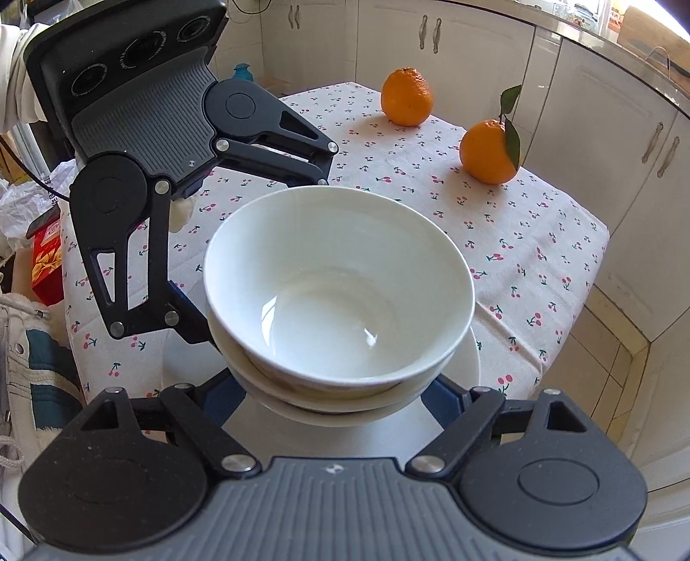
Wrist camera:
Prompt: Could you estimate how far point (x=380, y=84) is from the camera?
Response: ~1.154 metres

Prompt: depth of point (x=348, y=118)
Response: ~0.455 metres

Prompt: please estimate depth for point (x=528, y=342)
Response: ~0.231 metres

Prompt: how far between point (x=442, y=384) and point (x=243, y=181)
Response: ~0.322 metres

